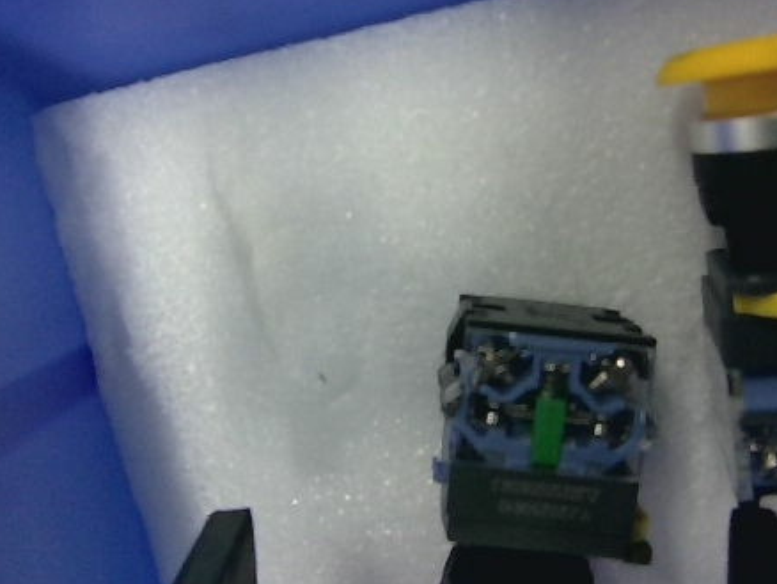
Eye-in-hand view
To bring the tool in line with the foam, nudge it left.
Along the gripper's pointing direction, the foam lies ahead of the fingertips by 1.8 cm.
